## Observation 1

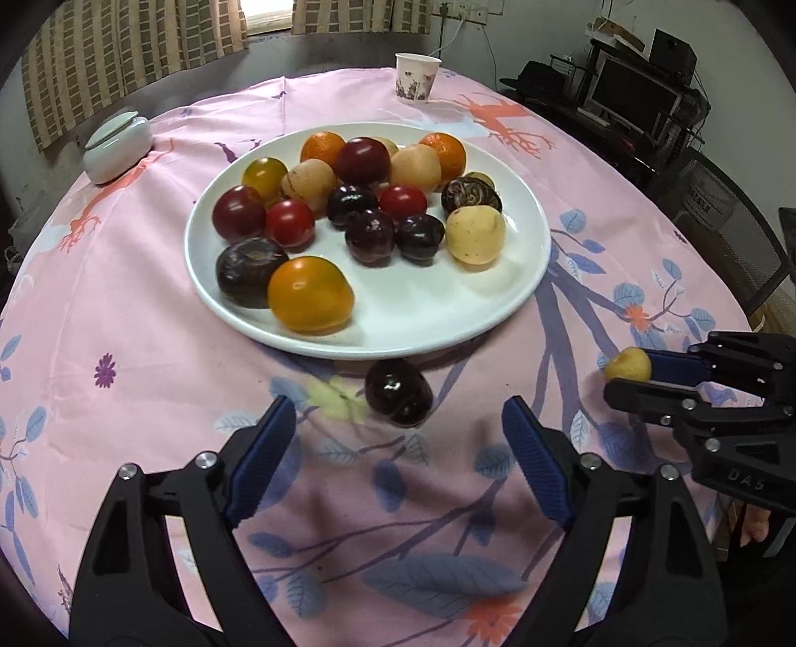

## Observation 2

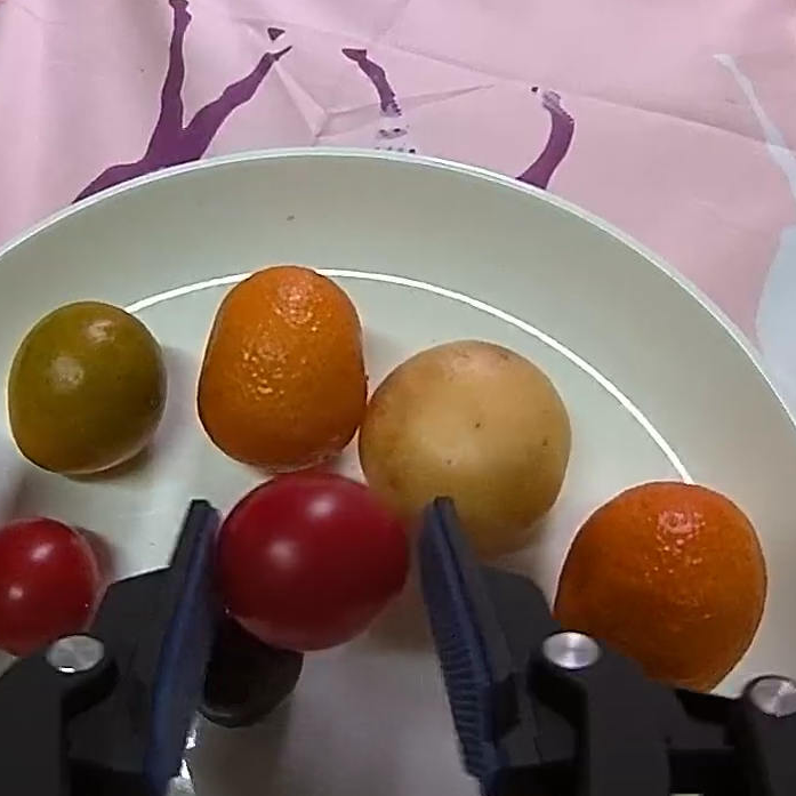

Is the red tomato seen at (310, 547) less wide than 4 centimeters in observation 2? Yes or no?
yes
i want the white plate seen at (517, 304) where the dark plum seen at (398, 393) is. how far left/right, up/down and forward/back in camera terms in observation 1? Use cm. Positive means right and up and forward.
-5.8, -3.8, -1.8
